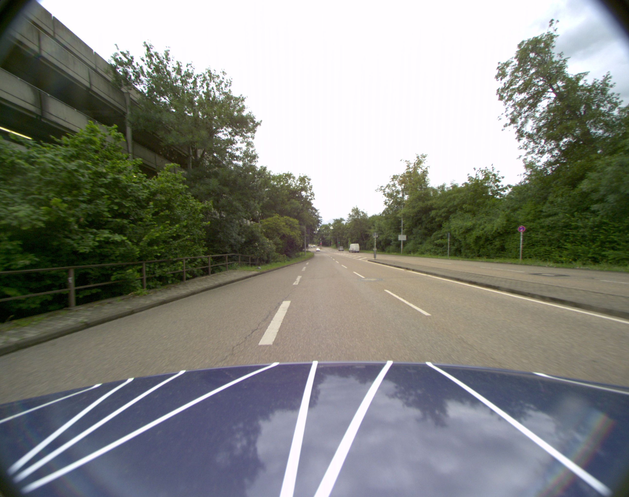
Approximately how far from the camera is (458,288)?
325 inches

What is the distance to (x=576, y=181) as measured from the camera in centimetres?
1481

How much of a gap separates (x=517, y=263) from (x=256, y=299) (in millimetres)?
18266

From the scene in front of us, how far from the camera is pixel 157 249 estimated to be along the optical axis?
25.5ft

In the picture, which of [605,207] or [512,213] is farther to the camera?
[512,213]

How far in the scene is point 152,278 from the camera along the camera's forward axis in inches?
315

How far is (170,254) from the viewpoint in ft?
27.3

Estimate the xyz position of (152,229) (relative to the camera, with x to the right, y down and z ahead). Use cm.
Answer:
(-621, -80, 838)

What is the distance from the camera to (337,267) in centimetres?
1754

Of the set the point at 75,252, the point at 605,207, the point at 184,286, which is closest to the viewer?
the point at 75,252

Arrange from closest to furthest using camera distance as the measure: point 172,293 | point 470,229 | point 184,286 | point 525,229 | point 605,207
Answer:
point 172,293
point 184,286
point 605,207
point 525,229
point 470,229

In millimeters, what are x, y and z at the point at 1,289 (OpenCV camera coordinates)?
(-6434, 787, 4526)

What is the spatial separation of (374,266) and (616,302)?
13118mm

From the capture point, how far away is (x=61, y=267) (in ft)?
17.8

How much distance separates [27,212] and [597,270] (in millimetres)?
21779

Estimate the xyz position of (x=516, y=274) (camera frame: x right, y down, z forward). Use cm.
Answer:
(1022, 121, 1123)

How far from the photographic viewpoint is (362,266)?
18.4m

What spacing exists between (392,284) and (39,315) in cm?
1085

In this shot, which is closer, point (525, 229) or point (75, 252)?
point (75, 252)

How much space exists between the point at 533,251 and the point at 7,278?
2454 cm

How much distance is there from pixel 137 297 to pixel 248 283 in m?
4.74

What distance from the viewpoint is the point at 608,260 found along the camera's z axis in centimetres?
1178

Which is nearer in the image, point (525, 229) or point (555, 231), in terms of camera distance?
point (555, 231)
